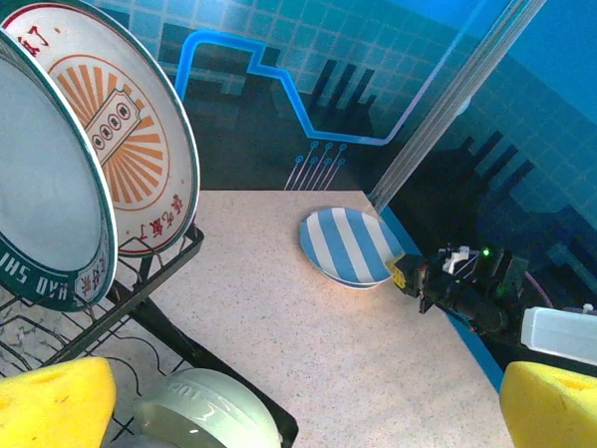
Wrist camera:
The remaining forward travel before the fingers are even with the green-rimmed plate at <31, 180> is 6.9in.
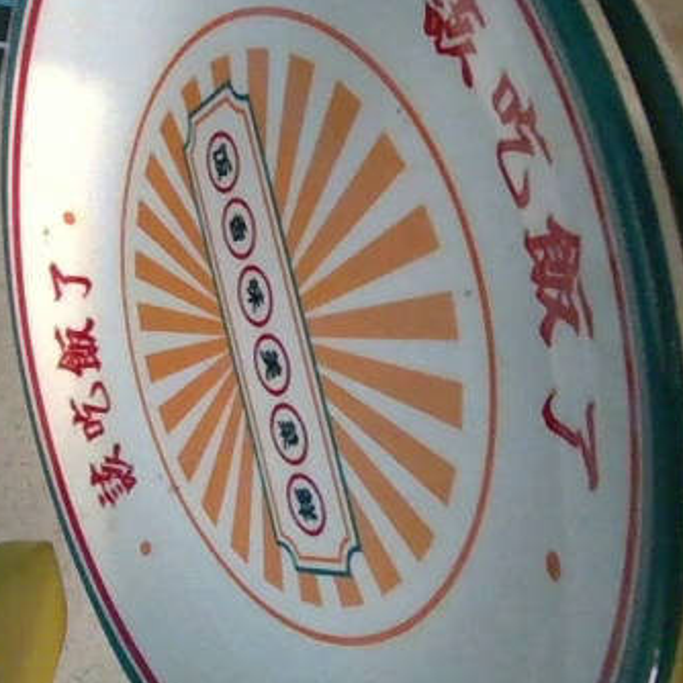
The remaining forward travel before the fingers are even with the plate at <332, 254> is 2.6in.
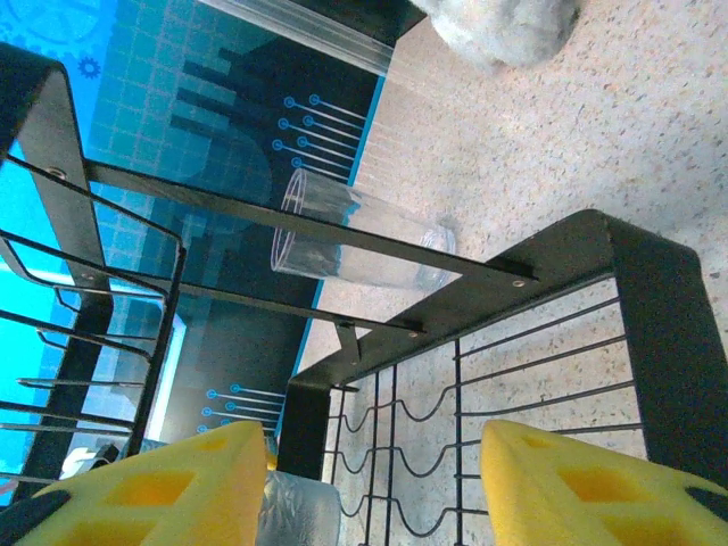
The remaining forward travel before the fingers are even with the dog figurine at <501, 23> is 11.1in.
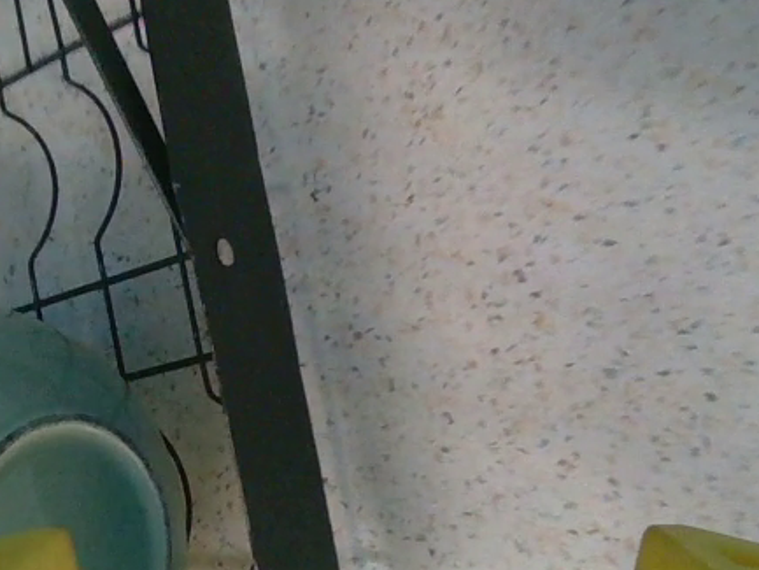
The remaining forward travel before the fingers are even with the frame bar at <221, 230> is 4.6in.
